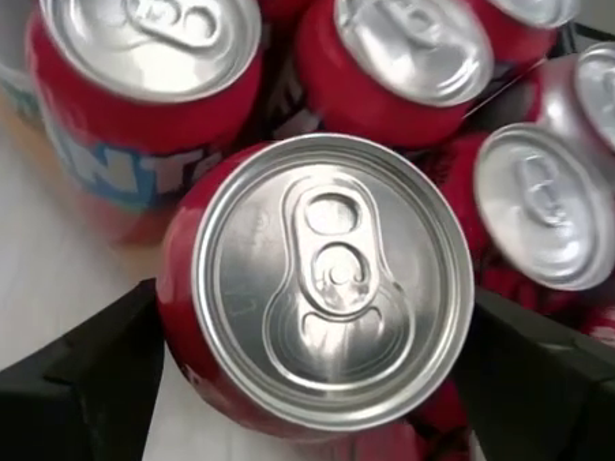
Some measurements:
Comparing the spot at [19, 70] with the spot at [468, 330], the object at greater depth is the spot at [19, 70].
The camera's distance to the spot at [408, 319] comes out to 8.9 centimeters.
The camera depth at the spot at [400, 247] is 9.3 centimeters.
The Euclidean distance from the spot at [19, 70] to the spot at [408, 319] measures 17.2 centimeters.
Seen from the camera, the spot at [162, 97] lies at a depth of 10.4 centimeters.
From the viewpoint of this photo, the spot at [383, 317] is 8.8 centimeters away.
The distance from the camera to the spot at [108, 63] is 10.0 centimeters.
